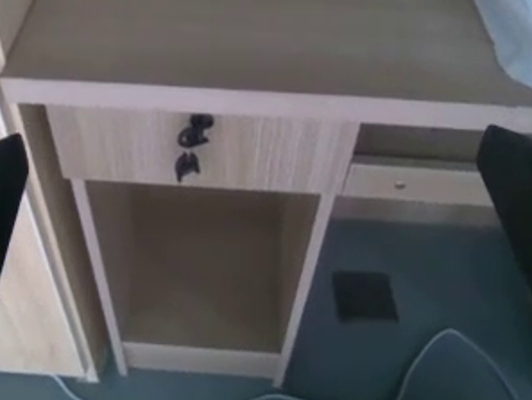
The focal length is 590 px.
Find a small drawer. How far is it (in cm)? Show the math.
Location: (273, 155)
Edges: (56, 143), (349, 158)
Size in pixels = √((349 - 56)² + (158 - 143)²) = 293 px
True size ≈ 28.8 cm
Distance from the camera = focal length · true size / size in pixels = 590 · 28.8 / 293 = 58.0 cm
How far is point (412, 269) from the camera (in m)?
1.173
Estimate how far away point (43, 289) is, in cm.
76.8
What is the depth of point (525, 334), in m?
1.098
